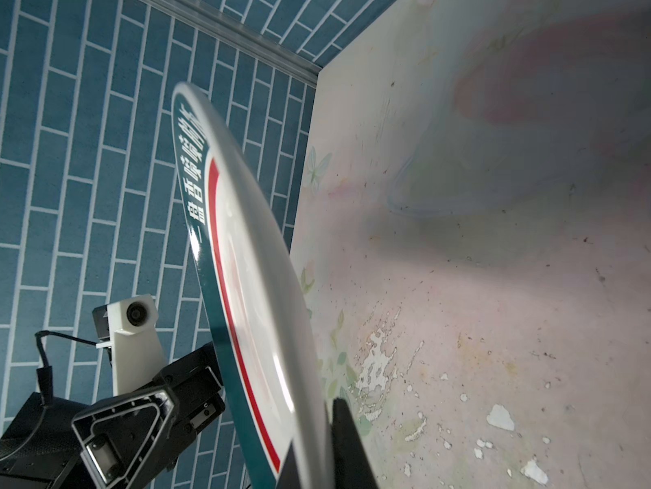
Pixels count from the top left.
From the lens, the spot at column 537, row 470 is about 20 cm away.
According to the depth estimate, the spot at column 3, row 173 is 44 cm from the camera.
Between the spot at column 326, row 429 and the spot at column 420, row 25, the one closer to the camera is the spot at column 326, row 429.
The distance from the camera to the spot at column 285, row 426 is 6 cm.
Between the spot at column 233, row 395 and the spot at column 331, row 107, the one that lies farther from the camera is the spot at column 331, row 107.
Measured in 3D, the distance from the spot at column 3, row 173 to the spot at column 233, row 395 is 56 cm.
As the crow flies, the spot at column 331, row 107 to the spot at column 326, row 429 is 57 cm.
